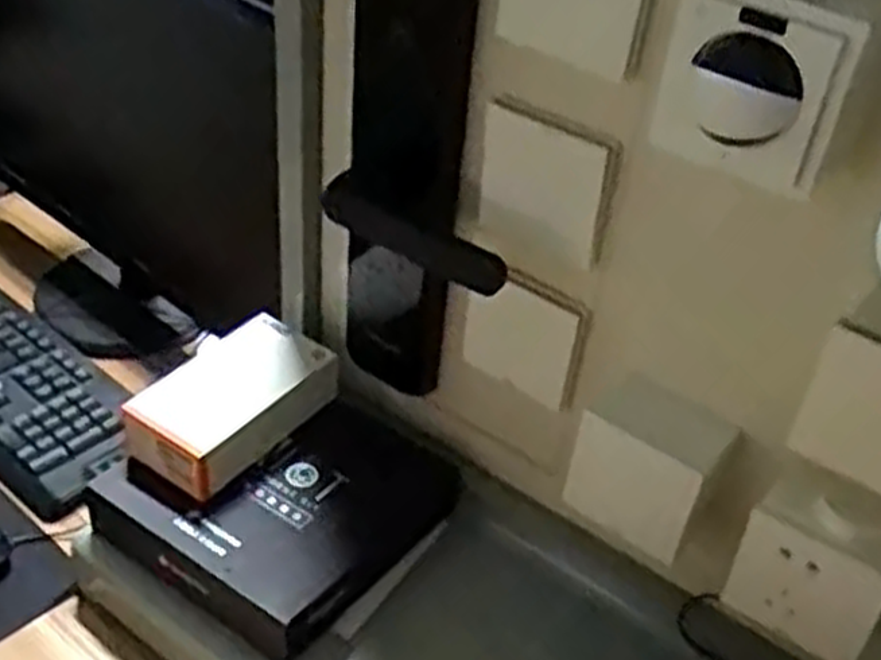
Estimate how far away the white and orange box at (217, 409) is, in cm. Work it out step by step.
Edges: (147, 468), (311, 339)
True span ≈ 16.3 cm
Span in the image = √((311 − 147)² + (468 − 339)²) = 209 px
Focal length ≈ 1020 px
Distance from the camera = focal length × true span ÷ span in the image = 1020 × 16.3 ÷ 209 = 79.6 cm
